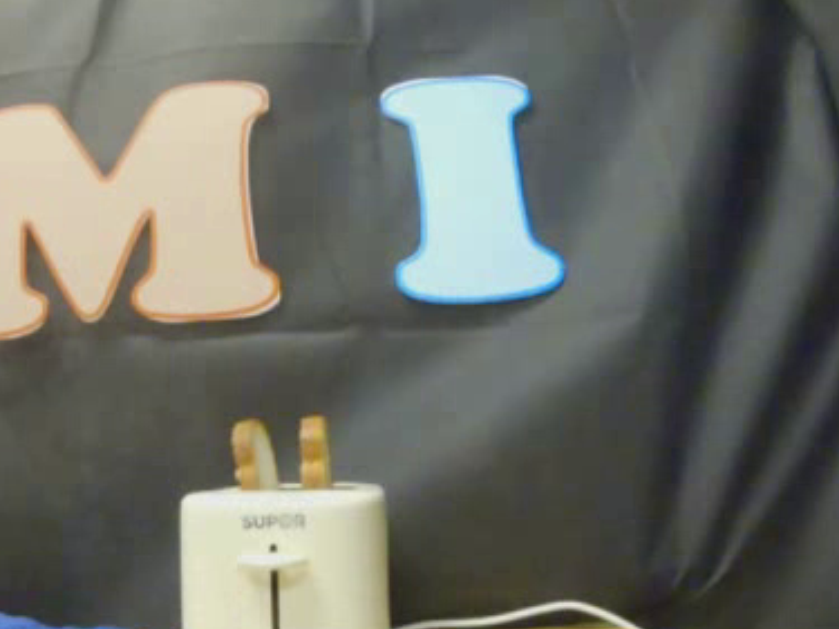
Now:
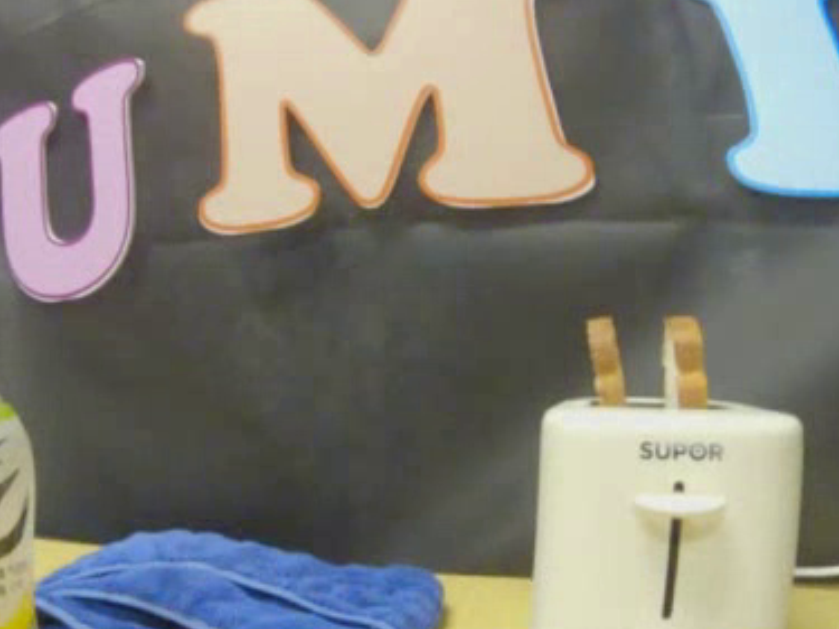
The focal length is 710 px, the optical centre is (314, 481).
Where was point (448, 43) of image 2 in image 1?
[170, 171]
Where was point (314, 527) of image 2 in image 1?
[39, 595]
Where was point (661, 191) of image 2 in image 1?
[337, 303]
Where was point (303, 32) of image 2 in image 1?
[49, 156]
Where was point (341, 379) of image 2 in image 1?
[58, 468]
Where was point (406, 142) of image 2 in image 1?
[124, 261]
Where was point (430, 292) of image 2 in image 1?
[136, 395]
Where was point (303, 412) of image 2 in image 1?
[26, 498]
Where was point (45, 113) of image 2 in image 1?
out of view
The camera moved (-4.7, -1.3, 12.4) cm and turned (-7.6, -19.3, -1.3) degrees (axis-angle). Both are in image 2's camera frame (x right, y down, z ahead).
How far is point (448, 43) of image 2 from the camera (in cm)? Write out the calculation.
Same point in image 1: (170, 171)
Lens distortion: too large to triangulate
Depth ≈ 56.8 cm
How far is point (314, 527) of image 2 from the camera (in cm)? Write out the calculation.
Same point in image 1: (39, 595)
Lens distortion: too large to triangulate
Depth ≈ 75.6 cm
